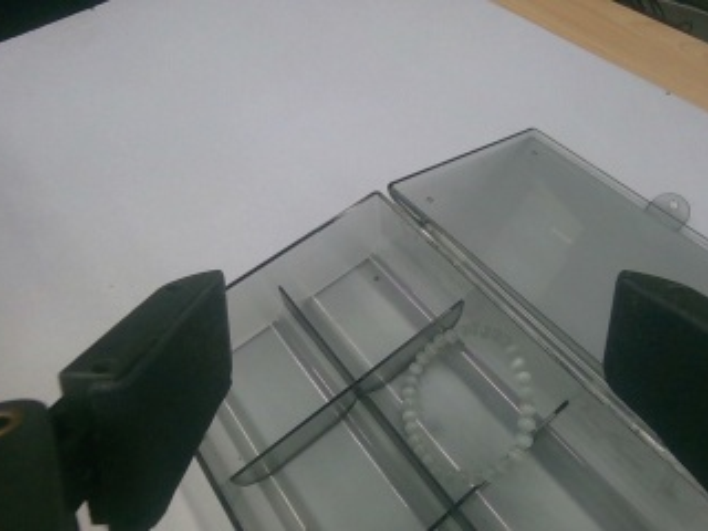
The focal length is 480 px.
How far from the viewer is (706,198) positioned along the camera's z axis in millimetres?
258

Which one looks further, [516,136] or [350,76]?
[350,76]

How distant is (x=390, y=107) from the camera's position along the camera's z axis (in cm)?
32.3

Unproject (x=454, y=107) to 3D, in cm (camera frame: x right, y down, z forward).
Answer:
(6.7, -10.5, 31.8)

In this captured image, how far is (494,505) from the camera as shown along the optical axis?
0.184 m

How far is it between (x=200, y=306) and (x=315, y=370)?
151 millimetres

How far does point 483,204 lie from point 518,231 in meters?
0.026

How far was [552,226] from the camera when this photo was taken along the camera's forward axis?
257 mm

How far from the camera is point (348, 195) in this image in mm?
285

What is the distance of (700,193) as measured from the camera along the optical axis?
10.21 inches

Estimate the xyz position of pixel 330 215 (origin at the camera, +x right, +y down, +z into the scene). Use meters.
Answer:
(-0.013, -0.029, 0.278)

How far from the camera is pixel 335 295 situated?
0.246 metres

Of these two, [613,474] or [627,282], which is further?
[613,474]

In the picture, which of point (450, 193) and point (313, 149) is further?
point (313, 149)

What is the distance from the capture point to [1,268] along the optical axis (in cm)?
27.7

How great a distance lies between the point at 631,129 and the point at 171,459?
315 mm

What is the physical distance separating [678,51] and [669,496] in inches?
13.00

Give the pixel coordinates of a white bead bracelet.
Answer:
(467, 392)
